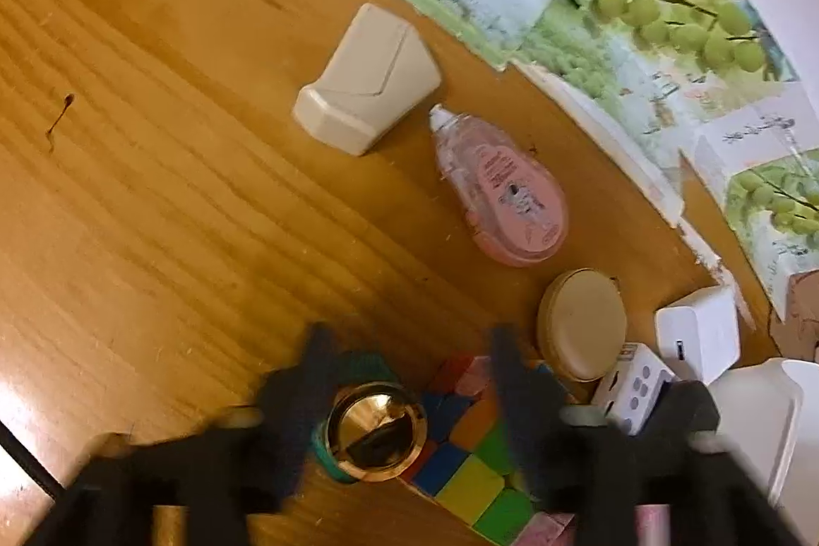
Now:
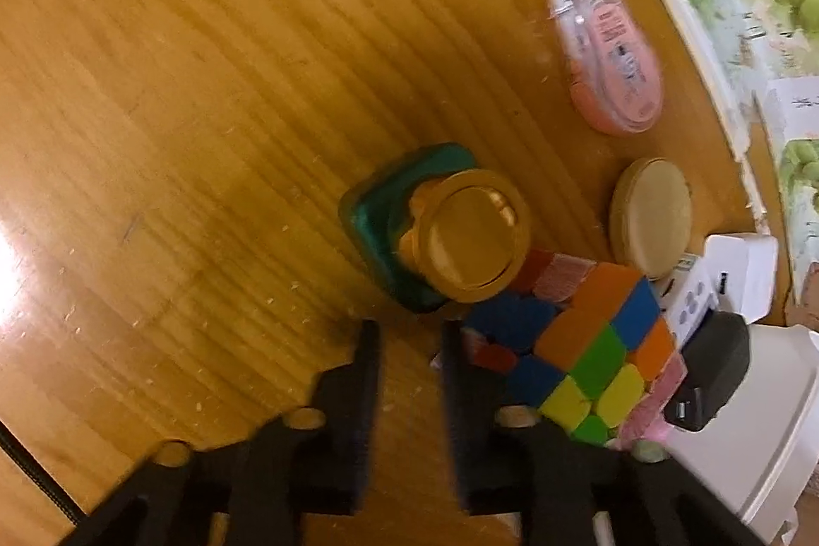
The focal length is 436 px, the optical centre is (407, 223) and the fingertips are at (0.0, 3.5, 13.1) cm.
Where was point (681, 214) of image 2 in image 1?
[611, 310]
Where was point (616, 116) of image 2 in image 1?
[519, 256]
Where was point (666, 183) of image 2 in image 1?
[588, 290]
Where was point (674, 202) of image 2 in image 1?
[600, 303]
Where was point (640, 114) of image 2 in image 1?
[543, 242]
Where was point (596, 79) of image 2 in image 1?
[493, 228]
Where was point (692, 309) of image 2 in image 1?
[642, 392]
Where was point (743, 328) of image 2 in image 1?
[703, 391]
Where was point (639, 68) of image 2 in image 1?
[535, 198]
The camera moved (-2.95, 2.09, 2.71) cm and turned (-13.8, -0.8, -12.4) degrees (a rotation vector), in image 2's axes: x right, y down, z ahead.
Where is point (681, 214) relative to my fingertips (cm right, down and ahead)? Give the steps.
Same point in image 1: (611, 310)
Lens distortion: too large to triangulate
Depth ≈ 16.9 cm
Right of the camera ≈ 12.4 cm
Down from the camera ≈ -0.4 cm
Offset = (right, down, depth) - fingertips = (12.4, -0.4, 16.9) - (0.0, 3.5, 13.1) = (12.4, -3.9, 3.8) cm
If I closed now, would that point be between the fingertips? no
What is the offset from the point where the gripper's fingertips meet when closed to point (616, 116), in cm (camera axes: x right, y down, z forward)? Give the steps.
Same point in image 1: (519, 256)
Lens distortion: too large to triangulate
Depth ≈ 14.8 cm
Right of the camera ≈ 7.9 cm
Down from the camera ≈ -4.0 cm
Offset = (right, down, depth) - fingertips = (7.9, -4.0, 14.8) - (0.0, 3.5, 13.1) = (7.9, -7.5, 1.7) cm
If I closed now, would that point be between the fingertips? no
